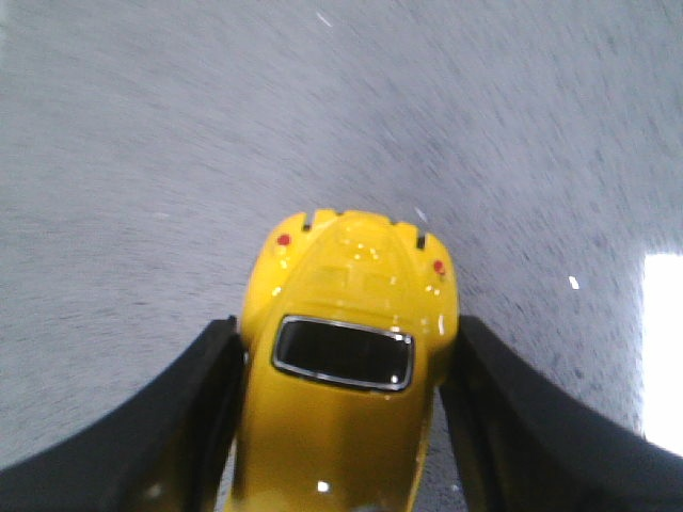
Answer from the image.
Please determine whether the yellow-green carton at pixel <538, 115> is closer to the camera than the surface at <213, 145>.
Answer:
no yellow-green carton visible
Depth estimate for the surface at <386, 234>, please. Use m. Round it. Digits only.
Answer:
0.11
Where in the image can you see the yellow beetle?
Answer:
<348, 363>
